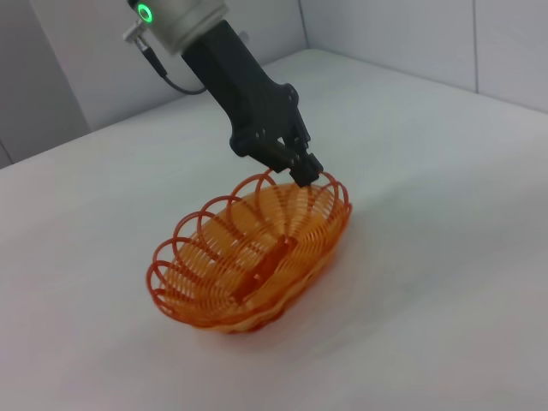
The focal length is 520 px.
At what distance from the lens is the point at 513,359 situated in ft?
1.137

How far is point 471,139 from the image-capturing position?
1.908 ft

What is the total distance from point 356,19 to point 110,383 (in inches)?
25.83

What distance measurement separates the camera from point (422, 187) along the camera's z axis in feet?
1.731

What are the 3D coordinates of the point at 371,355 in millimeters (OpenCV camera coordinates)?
(66, 108, 377)

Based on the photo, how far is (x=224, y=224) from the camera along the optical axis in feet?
1.623

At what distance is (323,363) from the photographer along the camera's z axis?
38.1cm

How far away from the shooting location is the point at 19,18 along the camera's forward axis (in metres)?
0.914

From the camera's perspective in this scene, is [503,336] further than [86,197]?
No

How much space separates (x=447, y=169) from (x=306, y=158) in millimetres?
168

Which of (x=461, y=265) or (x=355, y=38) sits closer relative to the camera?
(x=461, y=265)

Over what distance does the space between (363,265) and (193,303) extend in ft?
0.495

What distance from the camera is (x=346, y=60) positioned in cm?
88.6

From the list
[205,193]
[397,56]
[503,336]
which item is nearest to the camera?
[503,336]

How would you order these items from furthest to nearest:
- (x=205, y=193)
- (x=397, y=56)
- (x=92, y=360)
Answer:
(x=397, y=56), (x=205, y=193), (x=92, y=360)

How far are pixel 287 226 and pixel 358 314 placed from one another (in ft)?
0.381

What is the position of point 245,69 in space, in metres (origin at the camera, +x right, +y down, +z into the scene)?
(-0.028, -0.110, 0.418)

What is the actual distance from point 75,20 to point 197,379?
25.46 inches

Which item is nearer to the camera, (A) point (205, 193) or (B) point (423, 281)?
(B) point (423, 281)

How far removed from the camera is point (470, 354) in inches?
14.09

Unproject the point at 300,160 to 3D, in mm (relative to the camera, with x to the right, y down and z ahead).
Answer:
(18, -42, 466)

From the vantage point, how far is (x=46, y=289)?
1.756 feet

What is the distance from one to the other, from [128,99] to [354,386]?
2.273 feet
